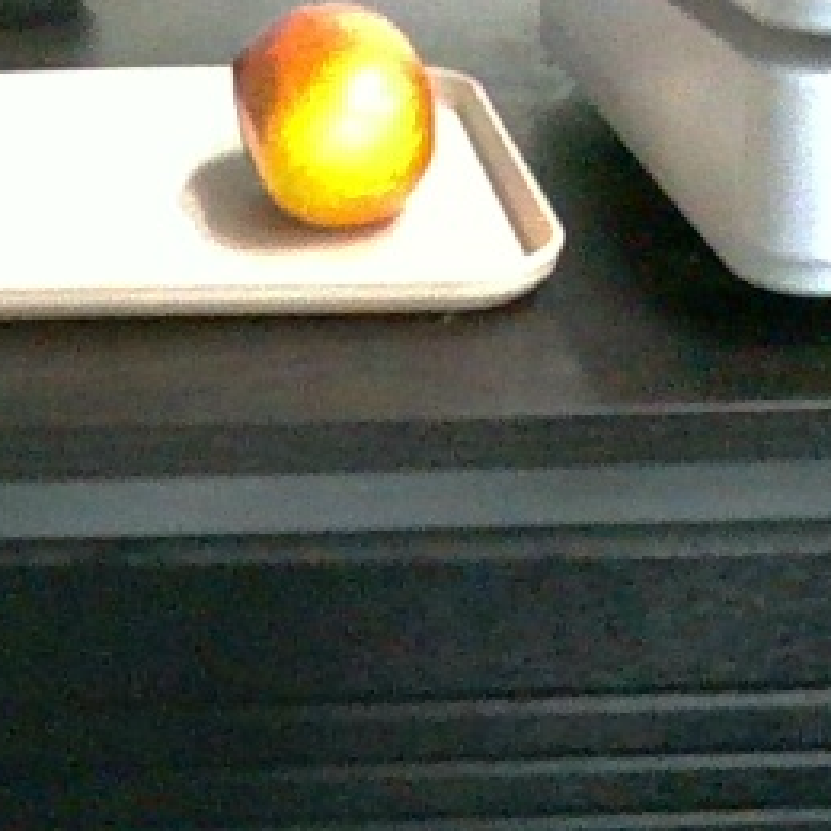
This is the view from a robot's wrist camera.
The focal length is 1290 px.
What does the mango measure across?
Approx. 6.0 cm
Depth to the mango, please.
Approx. 37.6 cm
